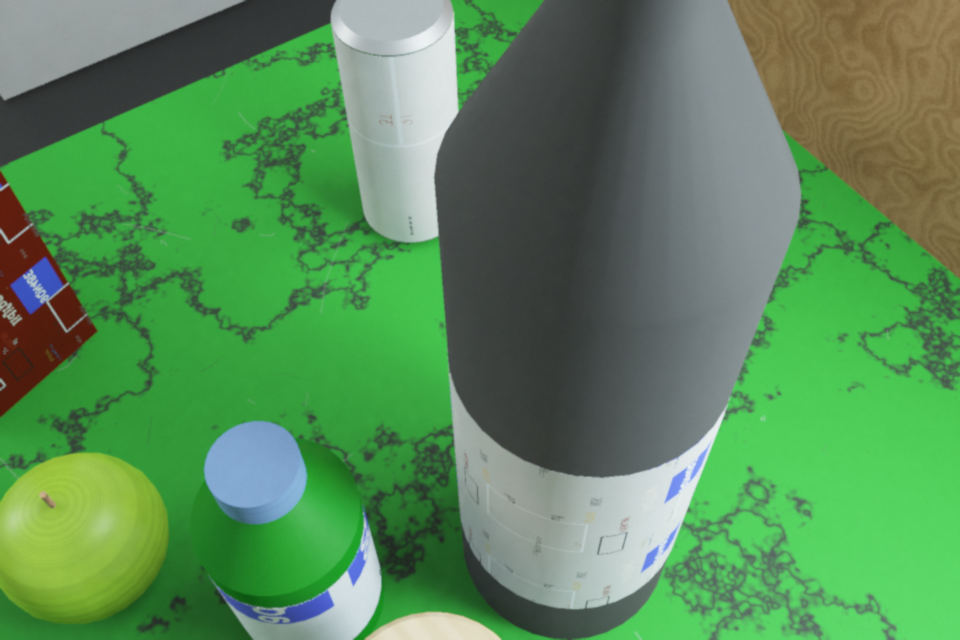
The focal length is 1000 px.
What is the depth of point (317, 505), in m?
0.33
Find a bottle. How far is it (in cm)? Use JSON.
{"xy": [286, 537], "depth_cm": 32.3}
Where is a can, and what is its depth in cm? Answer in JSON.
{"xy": [397, 105], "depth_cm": 44.0}
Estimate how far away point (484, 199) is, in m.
0.22
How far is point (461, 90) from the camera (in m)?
0.59
